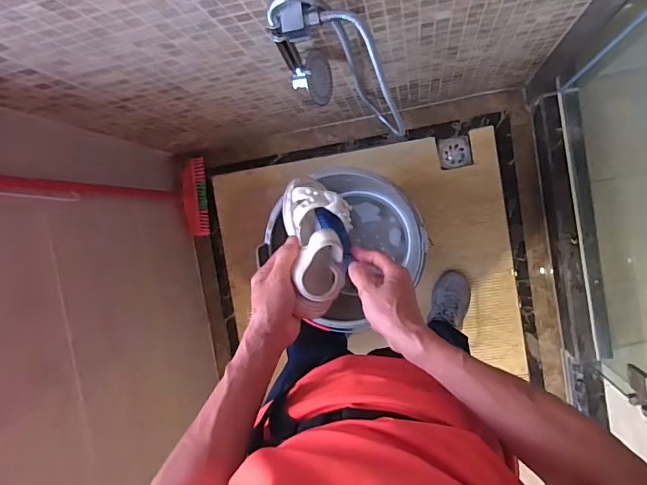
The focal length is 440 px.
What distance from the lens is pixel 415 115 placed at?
1.310 meters

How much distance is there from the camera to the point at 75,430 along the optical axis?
0.897 metres

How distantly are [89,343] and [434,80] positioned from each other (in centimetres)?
98.4

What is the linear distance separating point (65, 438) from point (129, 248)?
0.455 metres

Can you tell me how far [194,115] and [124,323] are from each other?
0.526 m

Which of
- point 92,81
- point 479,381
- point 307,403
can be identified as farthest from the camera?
point 92,81

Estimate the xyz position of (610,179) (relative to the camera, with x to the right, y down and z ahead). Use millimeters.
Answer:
(788, -173, 1149)

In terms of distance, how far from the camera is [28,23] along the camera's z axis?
60.5 cm

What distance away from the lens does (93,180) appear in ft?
3.705

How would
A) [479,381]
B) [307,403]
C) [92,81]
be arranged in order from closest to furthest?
[479,381]
[307,403]
[92,81]

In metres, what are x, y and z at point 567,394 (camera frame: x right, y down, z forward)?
(0.682, 0.423, 1.169)

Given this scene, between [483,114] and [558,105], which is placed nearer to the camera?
[558,105]

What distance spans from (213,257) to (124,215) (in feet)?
1.270

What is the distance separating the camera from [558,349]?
1210 millimetres

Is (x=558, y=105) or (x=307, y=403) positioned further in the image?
(x=558, y=105)

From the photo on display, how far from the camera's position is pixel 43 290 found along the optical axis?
0.879 meters

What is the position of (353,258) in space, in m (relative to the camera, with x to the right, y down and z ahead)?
(0.041, 0.022, 0.572)

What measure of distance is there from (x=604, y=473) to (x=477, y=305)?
953 millimetres

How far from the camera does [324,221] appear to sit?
2.000ft

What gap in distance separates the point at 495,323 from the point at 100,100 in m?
1.133

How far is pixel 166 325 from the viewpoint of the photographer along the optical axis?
4.065 feet

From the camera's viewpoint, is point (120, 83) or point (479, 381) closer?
point (479, 381)

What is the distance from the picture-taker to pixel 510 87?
117.1 centimetres
